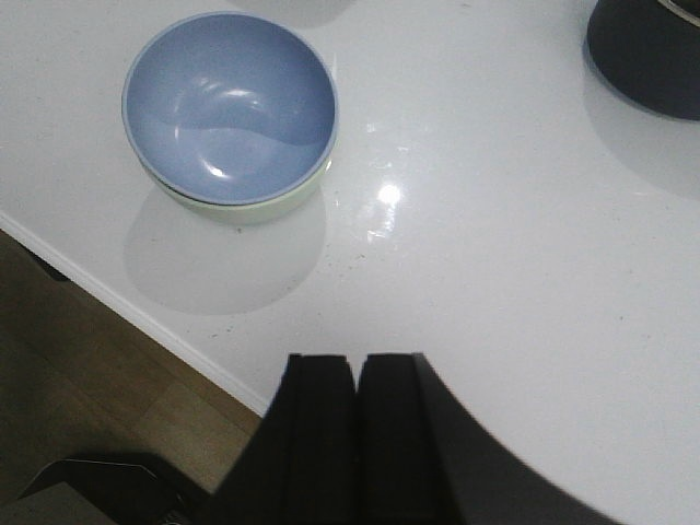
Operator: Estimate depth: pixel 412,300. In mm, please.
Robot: About 370 mm from the camera.
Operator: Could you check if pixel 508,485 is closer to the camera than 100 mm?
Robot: Yes
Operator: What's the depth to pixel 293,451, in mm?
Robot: I'd say 84 mm.
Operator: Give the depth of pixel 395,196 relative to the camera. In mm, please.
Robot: Looks like 408 mm.
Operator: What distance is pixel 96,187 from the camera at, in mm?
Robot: Roughly 403 mm from the viewpoint.
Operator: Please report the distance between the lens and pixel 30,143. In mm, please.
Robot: Maybe 419 mm.
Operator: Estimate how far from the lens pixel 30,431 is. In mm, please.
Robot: Somewhere near 997 mm.
